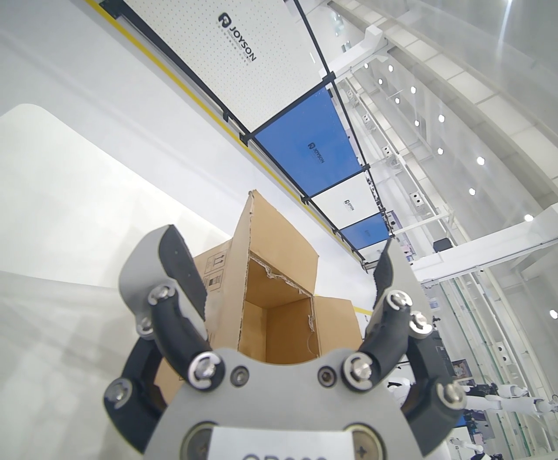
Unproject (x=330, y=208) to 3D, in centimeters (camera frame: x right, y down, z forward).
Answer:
(81.9, -39.1, 371.3)

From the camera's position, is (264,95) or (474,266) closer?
(264,95)

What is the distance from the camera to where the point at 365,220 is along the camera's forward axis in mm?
4171

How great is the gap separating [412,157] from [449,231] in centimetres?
297.2

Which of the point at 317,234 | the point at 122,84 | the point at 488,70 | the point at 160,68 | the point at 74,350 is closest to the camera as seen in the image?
the point at 74,350

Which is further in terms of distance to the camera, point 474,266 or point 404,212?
point 404,212

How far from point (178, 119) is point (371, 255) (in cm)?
539.8

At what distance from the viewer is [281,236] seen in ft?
1.586

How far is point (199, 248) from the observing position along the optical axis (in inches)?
19.67

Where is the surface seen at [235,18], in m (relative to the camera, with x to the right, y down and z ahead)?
(-0.391, -1.661, 1.531)

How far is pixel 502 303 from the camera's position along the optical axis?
19.933ft

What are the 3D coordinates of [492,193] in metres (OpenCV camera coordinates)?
(6.501, -1.135, 6.107)

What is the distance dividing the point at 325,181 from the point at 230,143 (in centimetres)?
158.2

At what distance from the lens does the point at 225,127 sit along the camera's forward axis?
2144 millimetres

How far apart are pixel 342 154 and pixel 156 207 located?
9.000 feet

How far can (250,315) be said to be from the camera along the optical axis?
1.796 ft

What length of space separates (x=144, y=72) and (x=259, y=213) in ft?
5.821

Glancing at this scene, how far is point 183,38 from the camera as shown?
1.585m

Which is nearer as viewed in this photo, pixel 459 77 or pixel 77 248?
pixel 77 248

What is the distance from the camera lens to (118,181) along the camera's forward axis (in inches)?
15.29

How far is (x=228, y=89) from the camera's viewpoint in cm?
195.7

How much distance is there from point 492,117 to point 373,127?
3456mm

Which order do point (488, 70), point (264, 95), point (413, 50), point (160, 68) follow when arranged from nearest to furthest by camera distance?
point (160, 68), point (264, 95), point (488, 70), point (413, 50)
